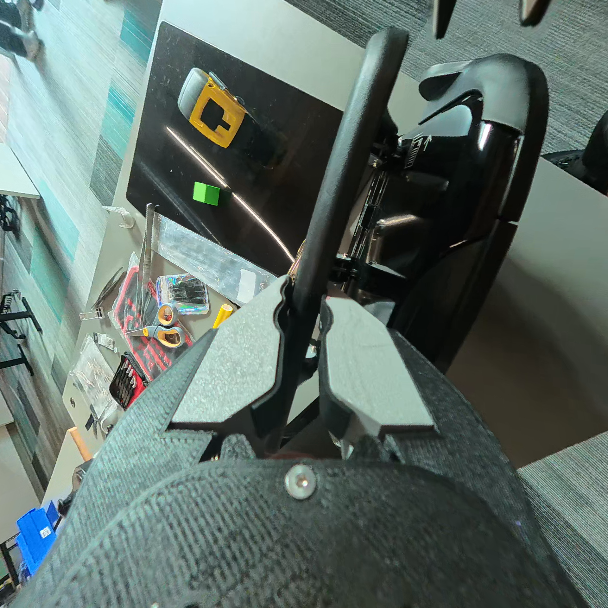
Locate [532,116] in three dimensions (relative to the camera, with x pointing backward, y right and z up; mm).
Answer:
(-107, 96, 79)

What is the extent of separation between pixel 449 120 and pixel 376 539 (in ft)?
0.647

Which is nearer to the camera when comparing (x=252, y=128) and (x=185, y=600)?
(x=185, y=600)

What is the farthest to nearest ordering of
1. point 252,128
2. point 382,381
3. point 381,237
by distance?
point 252,128, point 381,237, point 382,381

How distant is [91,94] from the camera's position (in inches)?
76.17

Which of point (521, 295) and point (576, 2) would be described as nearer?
point (521, 295)

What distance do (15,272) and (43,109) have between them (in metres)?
2.341

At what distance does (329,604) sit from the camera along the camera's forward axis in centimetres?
3.7

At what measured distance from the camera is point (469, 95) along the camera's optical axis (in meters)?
0.139

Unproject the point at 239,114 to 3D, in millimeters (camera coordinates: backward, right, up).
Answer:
(-297, -75, 221)

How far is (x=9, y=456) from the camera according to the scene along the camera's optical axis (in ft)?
14.928

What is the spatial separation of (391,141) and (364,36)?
117.9 centimetres

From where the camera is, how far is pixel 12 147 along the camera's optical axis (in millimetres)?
2848

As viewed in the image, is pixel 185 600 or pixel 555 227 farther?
pixel 555 227

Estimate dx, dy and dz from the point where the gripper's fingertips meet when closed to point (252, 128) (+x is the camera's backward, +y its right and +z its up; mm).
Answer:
(-169, -64, 206)

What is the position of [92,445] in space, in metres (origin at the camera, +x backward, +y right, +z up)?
(-0.814, -0.674, -0.451)

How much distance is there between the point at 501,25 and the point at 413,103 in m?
0.956

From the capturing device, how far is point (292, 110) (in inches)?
12.21

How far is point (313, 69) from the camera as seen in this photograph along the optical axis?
11.44 inches

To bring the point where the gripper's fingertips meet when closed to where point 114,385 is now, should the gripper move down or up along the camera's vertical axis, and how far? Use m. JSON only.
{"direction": "down", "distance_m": 0.222}

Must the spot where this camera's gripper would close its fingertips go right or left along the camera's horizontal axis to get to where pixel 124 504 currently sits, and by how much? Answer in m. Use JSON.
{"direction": "left", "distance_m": 0.035}

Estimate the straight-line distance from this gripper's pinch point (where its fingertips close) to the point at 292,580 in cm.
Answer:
12.7

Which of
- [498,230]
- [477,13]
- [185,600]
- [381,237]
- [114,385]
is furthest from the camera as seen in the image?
[477,13]

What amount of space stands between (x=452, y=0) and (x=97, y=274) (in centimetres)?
77.4

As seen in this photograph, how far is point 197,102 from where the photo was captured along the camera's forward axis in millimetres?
280

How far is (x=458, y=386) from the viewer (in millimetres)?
269

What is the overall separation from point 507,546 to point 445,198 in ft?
0.451
